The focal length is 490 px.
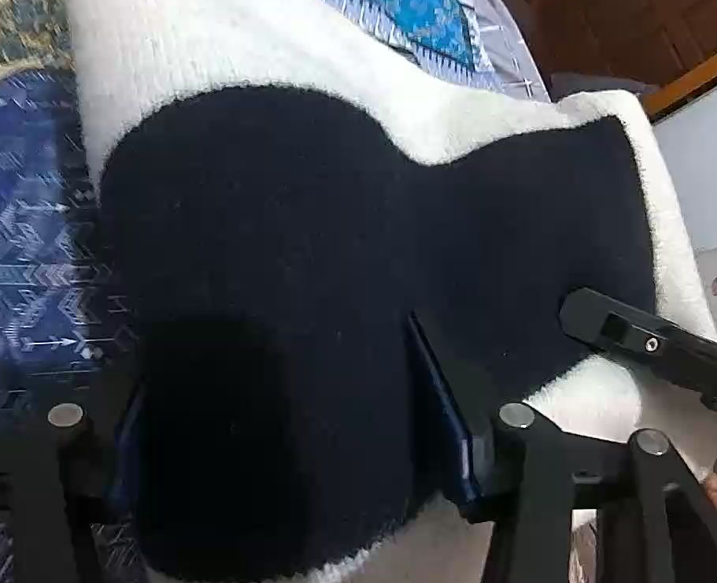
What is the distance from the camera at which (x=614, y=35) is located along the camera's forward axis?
1.679 meters

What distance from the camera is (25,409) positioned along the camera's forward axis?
0.153m

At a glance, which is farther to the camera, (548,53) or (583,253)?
(548,53)

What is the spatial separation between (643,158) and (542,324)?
0.093 meters

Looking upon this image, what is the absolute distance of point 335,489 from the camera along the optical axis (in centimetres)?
9.6

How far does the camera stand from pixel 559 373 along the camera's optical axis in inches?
5.67

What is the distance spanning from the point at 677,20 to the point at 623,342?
81.59 inches

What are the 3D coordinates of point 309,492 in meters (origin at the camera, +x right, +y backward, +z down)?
(-0.009, -0.095, 0.042)

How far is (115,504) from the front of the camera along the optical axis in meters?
0.066

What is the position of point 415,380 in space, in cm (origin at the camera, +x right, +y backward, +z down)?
(1.3, -10.6, 2.0)

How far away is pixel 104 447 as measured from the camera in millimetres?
72

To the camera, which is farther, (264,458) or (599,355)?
(599,355)

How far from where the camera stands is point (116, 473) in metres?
0.069

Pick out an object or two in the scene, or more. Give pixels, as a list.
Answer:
- dark navy panel [330, 243]

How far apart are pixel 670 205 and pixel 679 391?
7.8 centimetres

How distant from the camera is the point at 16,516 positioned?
0.169 ft

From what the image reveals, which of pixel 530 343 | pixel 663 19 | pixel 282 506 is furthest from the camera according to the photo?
pixel 663 19

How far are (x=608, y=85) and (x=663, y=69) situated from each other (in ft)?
1.068
